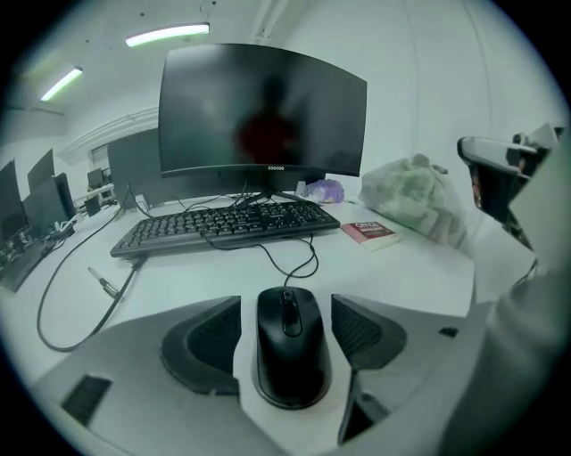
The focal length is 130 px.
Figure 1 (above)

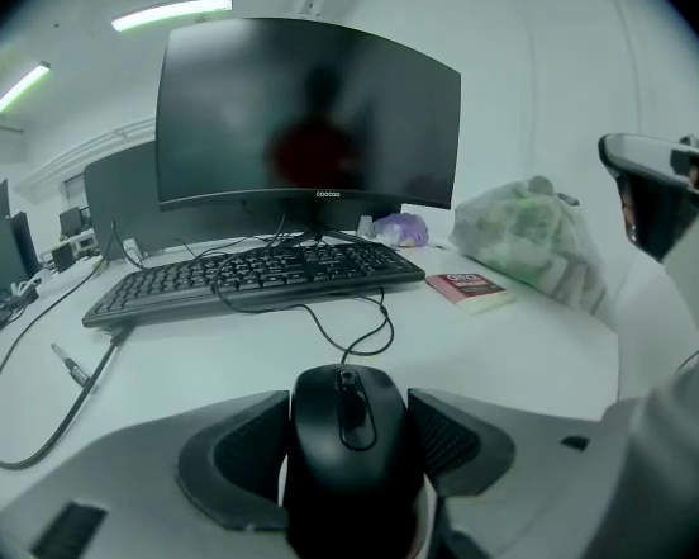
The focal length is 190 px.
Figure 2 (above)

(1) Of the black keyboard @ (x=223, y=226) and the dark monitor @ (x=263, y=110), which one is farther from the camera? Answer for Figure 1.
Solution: The dark monitor
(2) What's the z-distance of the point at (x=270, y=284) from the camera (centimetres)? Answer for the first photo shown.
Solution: 15.6 cm
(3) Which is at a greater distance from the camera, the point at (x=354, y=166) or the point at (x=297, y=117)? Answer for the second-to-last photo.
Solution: The point at (x=354, y=166)
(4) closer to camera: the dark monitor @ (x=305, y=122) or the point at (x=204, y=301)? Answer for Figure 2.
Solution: The point at (x=204, y=301)
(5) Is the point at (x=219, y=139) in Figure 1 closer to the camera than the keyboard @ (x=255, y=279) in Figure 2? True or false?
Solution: False
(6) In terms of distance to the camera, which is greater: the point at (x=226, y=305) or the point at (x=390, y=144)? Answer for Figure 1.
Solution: The point at (x=390, y=144)
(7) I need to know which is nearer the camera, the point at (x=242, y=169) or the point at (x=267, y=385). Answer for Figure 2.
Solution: The point at (x=267, y=385)
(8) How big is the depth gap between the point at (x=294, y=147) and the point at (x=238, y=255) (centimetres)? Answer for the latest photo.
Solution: 4.1 cm
